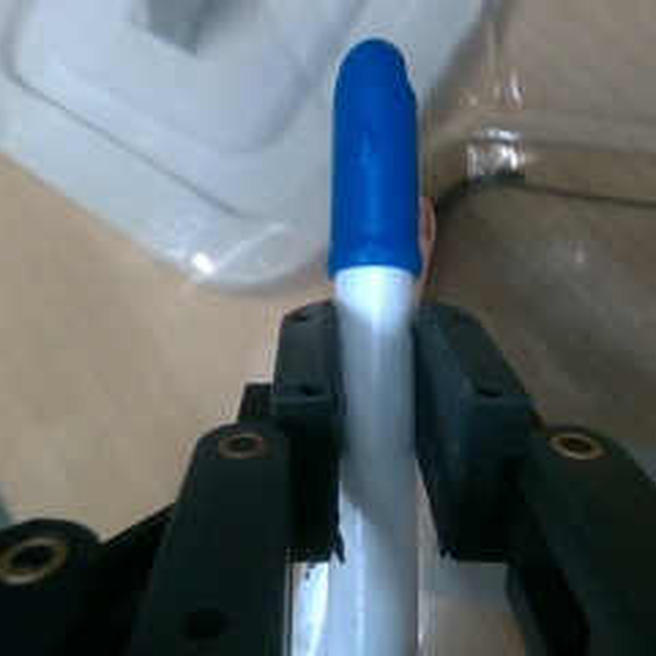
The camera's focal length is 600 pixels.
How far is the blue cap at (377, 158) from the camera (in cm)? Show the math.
True size ~ 1.6 cm
Edge pixels: (334, 158), (416, 158)
Size in the image = 416 - 334 = 82 px
Depth = focal length * true size / size in the image = 600 * 1.6 / 82 = 11.7 cm
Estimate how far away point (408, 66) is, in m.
0.164
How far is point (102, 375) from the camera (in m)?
0.195
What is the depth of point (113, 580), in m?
0.064
